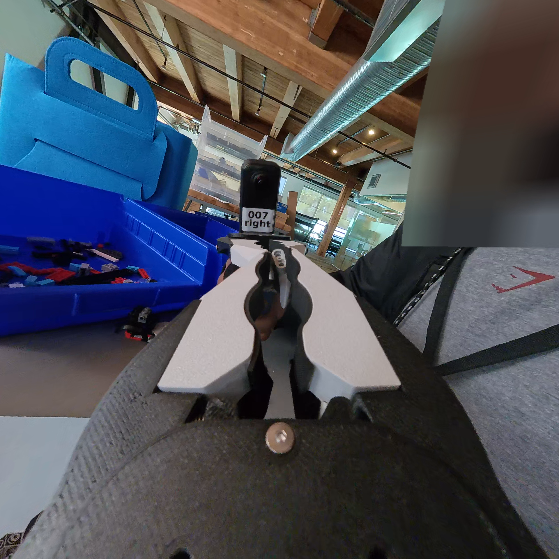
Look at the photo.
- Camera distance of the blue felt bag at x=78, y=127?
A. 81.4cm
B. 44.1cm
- B.
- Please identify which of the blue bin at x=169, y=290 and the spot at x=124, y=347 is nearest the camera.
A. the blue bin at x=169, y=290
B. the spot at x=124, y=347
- B.
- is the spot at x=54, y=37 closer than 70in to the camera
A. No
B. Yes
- A.
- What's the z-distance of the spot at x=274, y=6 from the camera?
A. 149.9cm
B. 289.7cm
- B.
